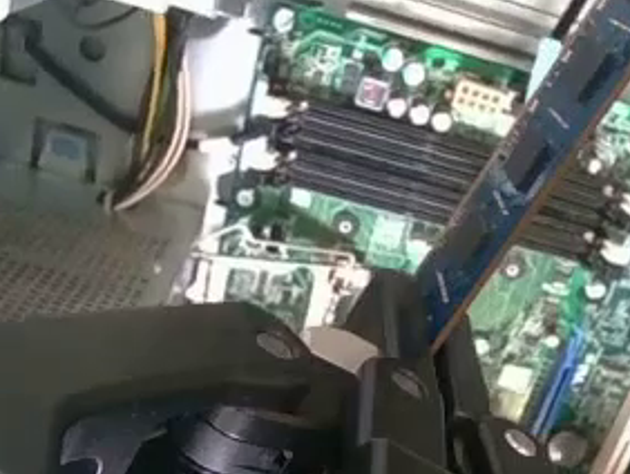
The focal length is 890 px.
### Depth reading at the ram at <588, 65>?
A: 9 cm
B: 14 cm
B

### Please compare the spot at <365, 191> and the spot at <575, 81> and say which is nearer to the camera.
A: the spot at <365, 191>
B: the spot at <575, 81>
B

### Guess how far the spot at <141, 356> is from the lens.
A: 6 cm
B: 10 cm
B

